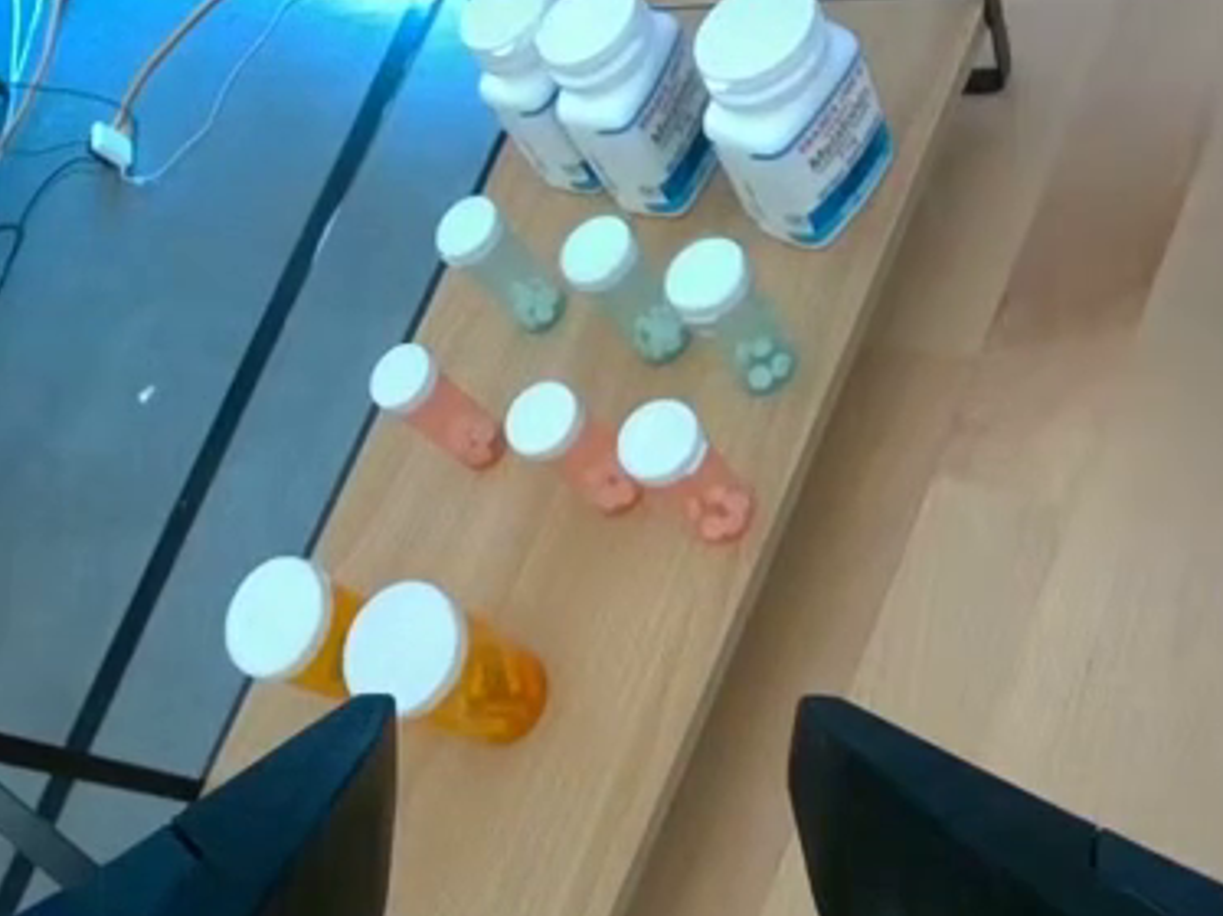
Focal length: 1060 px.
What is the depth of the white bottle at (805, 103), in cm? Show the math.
Physical span ≈ 5.3 cm
Opposite edges: (717, 148), (866, 73)
Span in the image = √((866 - 717)² + (148 - 73)²) = 167 px
Depth = focal length · physical span / span in the image = 1060 · 5.3 / 167 = 33.6 cm
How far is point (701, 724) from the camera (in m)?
0.362
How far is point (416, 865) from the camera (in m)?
0.393
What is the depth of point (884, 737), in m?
0.093
